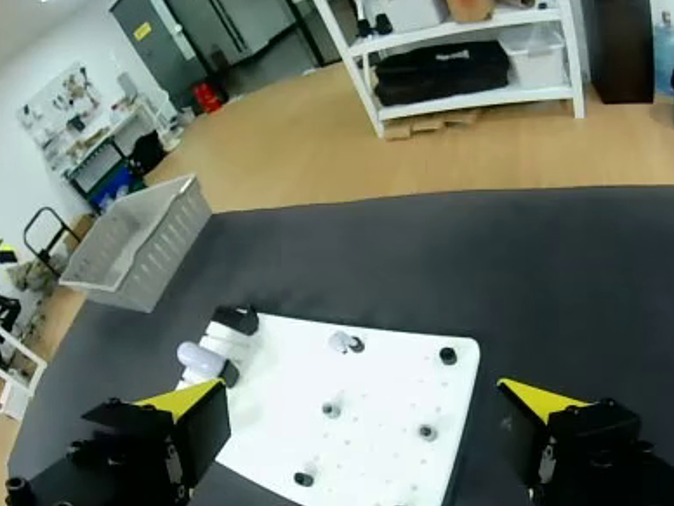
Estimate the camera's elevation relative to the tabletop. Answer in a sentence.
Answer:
The lens's height over the tabletop is 10.2 inches.
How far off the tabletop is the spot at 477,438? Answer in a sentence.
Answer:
Relative to the tabletop, the height of the spot at 477,438 is 0.0 inches.
